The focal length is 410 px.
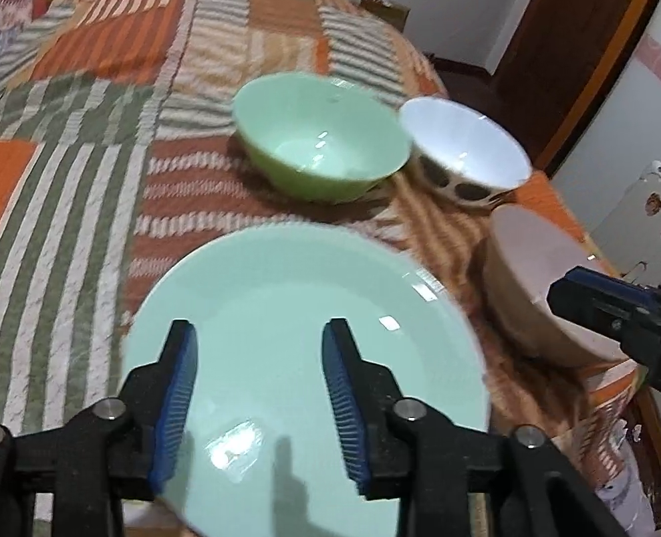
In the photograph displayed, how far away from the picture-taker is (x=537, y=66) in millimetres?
1880

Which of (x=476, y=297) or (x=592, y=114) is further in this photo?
(x=592, y=114)

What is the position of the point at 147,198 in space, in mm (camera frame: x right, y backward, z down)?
(-130, -270, -49)

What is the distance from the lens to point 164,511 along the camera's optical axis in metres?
0.15

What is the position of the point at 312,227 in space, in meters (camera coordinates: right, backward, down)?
(-0.011, -0.257, -0.026)

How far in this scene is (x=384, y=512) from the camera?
0.557ft

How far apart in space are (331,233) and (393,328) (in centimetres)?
7.1

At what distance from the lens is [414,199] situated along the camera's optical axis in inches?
13.63

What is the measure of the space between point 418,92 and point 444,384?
1.569ft

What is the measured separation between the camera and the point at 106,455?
0.201ft

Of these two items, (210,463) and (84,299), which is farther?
(84,299)

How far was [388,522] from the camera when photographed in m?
0.17

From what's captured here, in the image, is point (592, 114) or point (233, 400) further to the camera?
point (592, 114)

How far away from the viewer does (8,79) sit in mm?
377

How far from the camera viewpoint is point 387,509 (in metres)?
0.17

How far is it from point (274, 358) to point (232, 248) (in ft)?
0.22

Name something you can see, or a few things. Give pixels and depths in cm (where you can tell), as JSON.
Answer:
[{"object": "quilt", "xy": [27, 196], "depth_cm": 24.0}, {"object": "mint green plate", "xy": [261, 303], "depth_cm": 23.0}, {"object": "white bowl", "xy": [469, 157], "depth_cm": 42.3}, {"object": "green bowl", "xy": [321, 144], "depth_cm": 36.1}, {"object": "large pink bowl", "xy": [529, 278]}]

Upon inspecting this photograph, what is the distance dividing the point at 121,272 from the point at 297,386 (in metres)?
0.12
